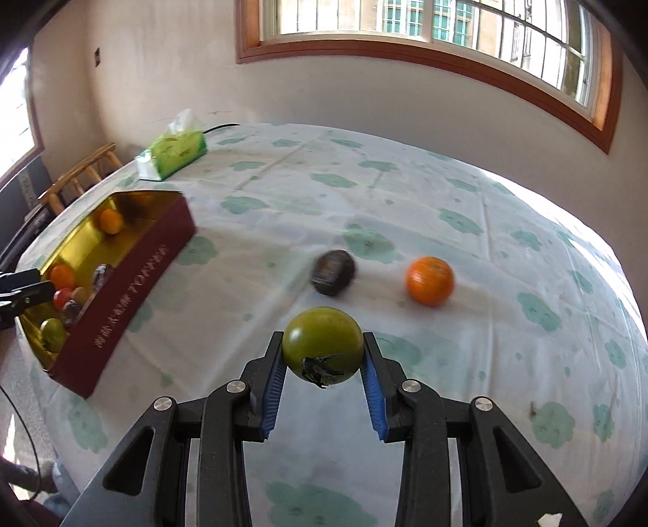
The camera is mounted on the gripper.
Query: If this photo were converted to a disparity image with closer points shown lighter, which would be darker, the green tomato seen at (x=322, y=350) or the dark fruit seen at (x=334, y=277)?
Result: the dark fruit
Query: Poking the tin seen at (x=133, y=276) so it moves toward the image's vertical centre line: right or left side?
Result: left
